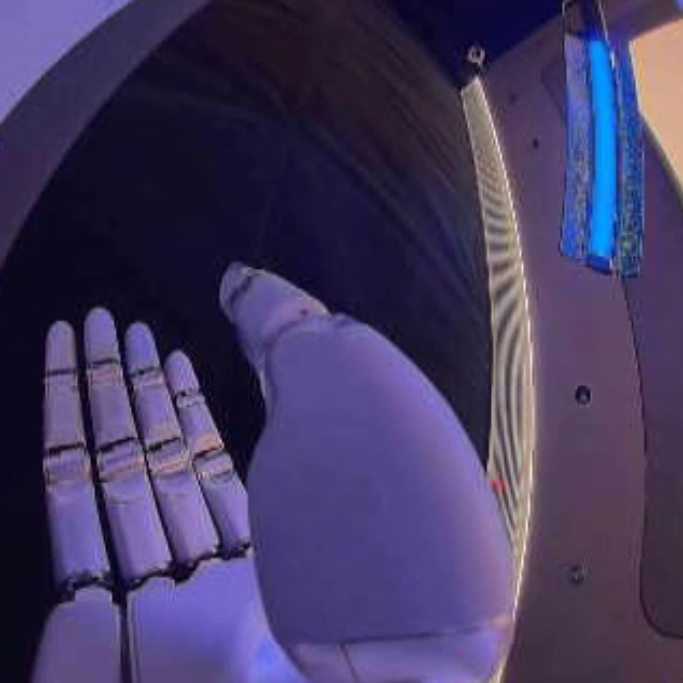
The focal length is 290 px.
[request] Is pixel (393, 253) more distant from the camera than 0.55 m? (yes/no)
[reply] Yes.
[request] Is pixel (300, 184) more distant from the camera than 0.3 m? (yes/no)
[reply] Yes.
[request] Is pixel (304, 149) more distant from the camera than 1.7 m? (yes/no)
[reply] No.
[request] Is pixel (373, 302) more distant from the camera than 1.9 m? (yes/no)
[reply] No.
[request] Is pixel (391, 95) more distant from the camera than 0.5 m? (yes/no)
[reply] Yes.
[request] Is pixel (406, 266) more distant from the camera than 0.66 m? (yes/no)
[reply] Yes.
